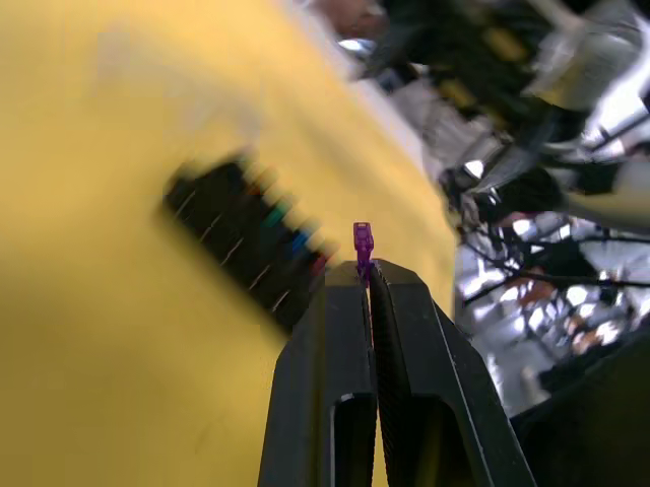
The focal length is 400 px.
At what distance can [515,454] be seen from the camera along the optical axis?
0.175 ft

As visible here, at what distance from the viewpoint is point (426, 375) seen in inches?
2.35

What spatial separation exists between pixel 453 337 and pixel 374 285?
0.021 meters

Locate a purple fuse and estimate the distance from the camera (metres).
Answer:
(361,238), 0.105 metres

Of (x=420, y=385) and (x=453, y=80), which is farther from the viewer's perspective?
(x=453, y=80)

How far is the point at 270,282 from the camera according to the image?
0.184 m

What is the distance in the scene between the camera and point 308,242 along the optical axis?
19.6 cm

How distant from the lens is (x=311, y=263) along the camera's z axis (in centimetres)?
19.1

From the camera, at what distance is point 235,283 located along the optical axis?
186 mm

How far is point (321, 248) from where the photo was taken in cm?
20.2

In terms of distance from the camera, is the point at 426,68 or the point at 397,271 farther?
the point at 426,68

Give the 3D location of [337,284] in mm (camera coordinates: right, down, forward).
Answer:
(3, 9, 79)

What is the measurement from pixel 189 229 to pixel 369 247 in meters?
0.112

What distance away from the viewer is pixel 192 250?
7.38 inches

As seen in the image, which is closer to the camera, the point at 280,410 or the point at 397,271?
the point at 280,410

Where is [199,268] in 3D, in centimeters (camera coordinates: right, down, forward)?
(-5.9, 1.3, 18.8)

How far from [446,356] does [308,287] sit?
0.124m
